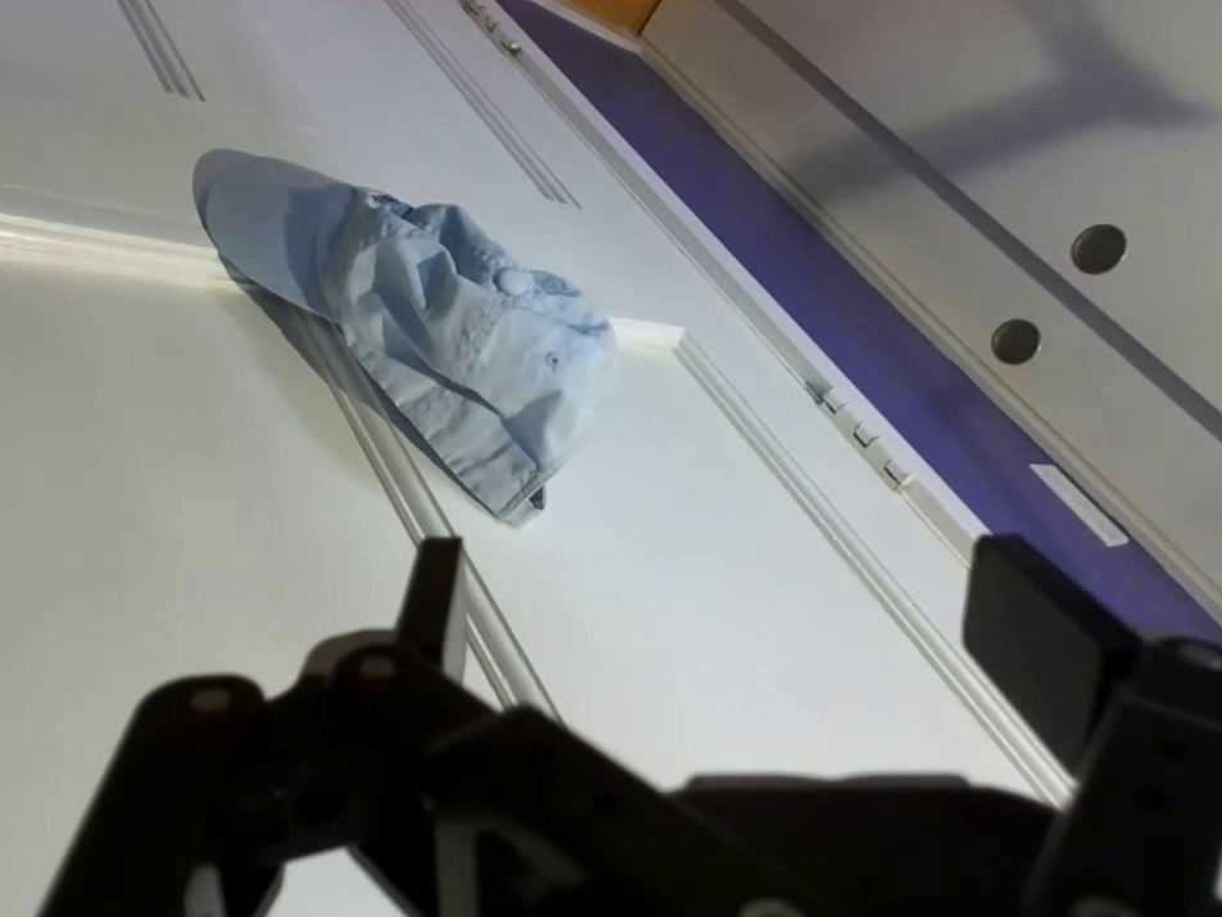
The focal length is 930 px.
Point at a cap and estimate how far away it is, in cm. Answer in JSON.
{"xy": [469, 344], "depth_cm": 44.2}
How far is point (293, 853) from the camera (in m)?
0.115
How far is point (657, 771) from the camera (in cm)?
43.0
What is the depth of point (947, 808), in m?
0.093
